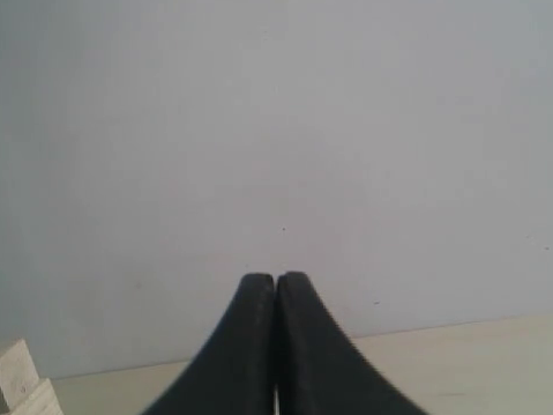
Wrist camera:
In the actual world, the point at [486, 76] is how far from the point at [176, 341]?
54 centimeters
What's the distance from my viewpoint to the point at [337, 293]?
74 centimeters
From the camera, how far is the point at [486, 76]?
63 centimeters
